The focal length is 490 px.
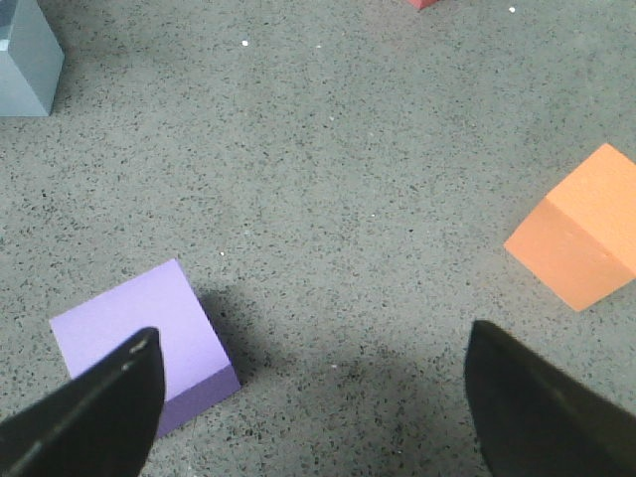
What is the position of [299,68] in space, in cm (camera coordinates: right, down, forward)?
(-1.2, -12.4, 38.3)

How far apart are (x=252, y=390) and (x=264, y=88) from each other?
0.22m

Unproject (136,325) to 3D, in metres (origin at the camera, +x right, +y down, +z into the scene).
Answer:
(-0.081, 0.045, 0.223)

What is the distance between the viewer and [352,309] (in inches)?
11.58

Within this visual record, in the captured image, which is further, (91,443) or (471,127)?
(471,127)

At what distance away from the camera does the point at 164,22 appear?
1.302 feet

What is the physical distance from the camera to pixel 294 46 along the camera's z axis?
0.39m

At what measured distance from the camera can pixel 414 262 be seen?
311 mm

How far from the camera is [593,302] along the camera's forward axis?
0.28 meters

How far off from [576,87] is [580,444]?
0.39 m

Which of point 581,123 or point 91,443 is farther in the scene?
point 581,123

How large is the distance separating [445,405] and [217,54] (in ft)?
0.98

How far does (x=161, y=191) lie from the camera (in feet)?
1.06

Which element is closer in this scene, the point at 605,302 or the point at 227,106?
the point at 605,302

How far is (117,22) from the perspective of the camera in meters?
0.39

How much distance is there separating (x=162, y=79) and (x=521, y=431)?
352mm

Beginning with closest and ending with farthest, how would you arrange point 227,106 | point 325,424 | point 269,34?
point 325,424, point 227,106, point 269,34

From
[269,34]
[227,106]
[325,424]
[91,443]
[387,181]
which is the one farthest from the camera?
[269,34]

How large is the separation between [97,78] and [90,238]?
13.4 cm

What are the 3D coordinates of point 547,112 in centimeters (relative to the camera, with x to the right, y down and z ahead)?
(17.7, -8.7, 37.6)

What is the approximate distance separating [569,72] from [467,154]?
12.9 centimetres

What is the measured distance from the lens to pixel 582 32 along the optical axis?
0.42 m

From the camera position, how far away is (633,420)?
2.85 inches
